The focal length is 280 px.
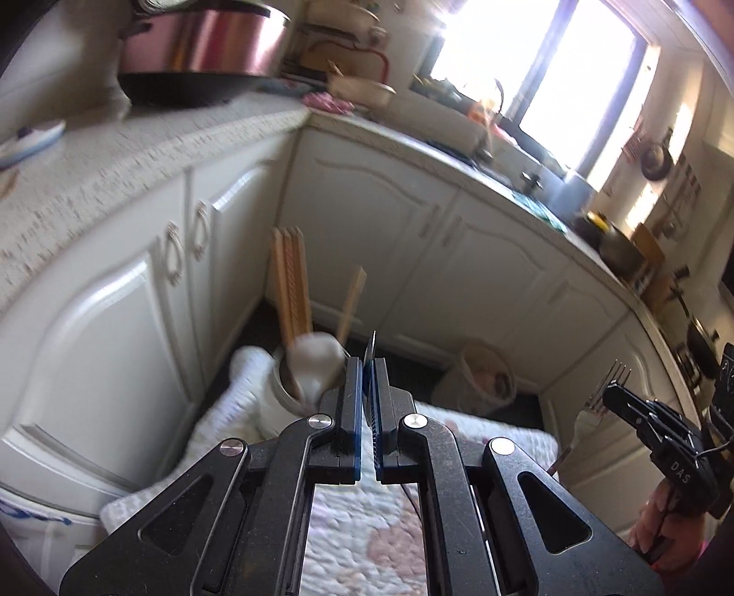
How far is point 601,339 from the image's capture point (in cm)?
90.4

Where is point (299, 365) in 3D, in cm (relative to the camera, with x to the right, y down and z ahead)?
(-6.0, 6.2, 26.0)

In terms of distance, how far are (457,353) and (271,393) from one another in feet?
3.172

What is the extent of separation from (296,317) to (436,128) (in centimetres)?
114.0

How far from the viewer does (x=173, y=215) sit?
1.007ft

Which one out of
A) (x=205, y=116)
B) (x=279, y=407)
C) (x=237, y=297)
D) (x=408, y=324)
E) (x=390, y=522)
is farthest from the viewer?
(x=408, y=324)

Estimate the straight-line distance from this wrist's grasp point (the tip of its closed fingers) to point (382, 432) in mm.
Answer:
53

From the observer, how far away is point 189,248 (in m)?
0.386

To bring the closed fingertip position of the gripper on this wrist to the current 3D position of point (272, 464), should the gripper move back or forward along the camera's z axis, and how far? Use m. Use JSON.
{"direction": "back", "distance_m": 0.070}

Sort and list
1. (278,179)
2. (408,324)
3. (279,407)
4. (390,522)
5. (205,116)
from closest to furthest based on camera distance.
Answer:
(279,407), (390,522), (205,116), (278,179), (408,324)

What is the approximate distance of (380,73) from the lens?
35.73 inches

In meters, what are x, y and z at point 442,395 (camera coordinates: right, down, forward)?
(0.299, 0.357, 0.981)

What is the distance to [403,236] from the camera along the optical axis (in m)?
0.801

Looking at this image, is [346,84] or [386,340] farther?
[386,340]

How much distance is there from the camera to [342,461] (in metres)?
0.070

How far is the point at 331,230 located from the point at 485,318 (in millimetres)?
609

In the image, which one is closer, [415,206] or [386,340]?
[415,206]

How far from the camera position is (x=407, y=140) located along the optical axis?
64.5 centimetres

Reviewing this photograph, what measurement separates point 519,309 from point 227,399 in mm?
930

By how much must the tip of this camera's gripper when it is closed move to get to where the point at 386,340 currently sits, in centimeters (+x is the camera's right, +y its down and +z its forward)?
(9.3, 12.3, 96.2)

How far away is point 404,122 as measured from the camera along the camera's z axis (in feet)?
3.393

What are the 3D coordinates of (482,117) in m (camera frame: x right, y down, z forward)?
(0.529, -0.805, 0.979)

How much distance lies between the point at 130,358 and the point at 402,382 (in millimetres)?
940

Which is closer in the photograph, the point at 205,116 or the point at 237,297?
the point at 205,116

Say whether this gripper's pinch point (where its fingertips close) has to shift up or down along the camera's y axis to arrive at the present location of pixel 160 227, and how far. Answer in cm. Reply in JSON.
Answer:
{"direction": "up", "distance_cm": 12.8}

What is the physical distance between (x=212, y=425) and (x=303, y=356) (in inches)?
6.56

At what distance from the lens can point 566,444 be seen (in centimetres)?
88.4
